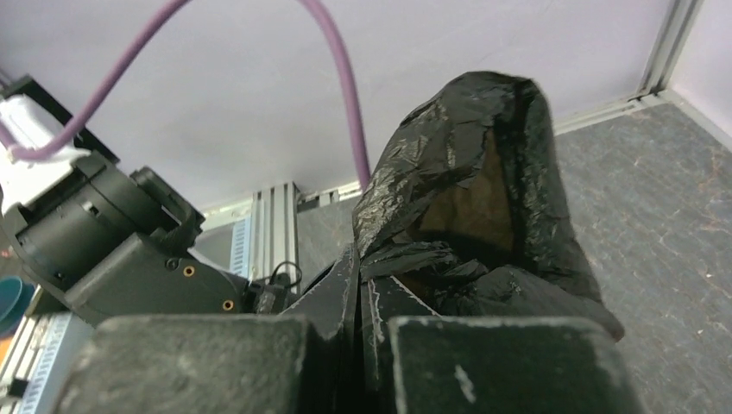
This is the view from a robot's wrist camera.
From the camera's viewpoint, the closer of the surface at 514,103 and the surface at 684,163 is the surface at 514,103.
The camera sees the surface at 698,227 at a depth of 50 centimetres.
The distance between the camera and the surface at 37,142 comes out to 27 centimetres.
